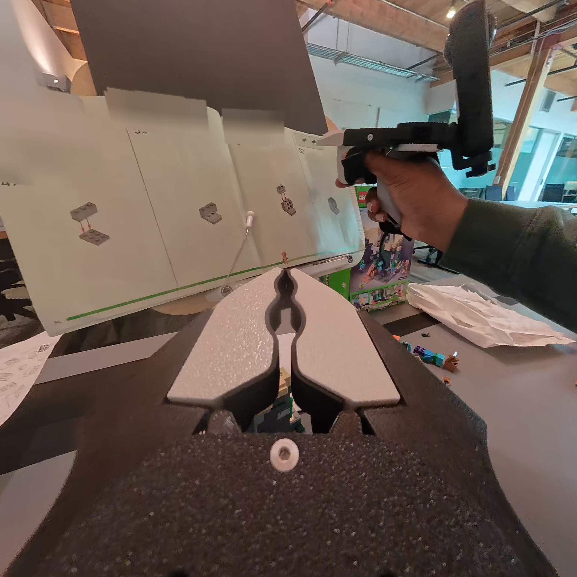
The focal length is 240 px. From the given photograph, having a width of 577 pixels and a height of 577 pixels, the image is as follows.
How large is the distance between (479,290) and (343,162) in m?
0.697

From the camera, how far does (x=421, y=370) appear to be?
0.072m

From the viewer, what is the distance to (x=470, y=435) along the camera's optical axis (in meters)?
0.057

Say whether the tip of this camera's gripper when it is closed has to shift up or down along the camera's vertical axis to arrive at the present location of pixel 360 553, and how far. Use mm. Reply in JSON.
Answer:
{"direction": "down", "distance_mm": 50}

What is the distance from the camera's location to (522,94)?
12.384 feet

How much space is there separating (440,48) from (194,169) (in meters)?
5.883

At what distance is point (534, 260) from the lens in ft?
0.733

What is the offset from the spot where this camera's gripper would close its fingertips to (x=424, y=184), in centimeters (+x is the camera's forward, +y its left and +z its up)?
(10.6, -14.1, 9.8)

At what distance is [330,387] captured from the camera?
0.218 feet

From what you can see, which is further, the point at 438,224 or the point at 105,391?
the point at 105,391

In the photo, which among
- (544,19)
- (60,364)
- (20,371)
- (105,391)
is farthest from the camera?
(544,19)

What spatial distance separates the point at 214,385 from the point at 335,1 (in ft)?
15.623

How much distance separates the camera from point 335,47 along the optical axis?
12.319ft

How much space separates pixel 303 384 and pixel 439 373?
1.314 ft

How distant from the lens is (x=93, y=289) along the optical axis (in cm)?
19.3

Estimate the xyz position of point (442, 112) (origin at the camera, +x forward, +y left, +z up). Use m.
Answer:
(4.903, -3.119, 3.564)

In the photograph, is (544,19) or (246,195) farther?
(544,19)

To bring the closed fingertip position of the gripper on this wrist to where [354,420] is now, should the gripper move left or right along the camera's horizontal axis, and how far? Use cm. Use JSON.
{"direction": "right", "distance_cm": 1.7}

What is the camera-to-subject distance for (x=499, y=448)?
271 millimetres

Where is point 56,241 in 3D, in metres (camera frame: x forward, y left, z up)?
(0.185, 0.177, 0.036)

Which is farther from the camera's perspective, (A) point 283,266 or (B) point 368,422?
(A) point 283,266

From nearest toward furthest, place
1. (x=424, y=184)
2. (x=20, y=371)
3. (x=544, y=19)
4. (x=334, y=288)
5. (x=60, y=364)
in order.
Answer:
(x=424, y=184) → (x=20, y=371) → (x=60, y=364) → (x=334, y=288) → (x=544, y=19)

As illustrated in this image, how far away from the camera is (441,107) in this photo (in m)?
4.841

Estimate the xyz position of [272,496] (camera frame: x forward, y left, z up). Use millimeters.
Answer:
(43, 3, -37)

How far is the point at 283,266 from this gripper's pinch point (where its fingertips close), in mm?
138

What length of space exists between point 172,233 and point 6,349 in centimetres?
31.8

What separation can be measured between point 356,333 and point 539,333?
56.9 centimetres
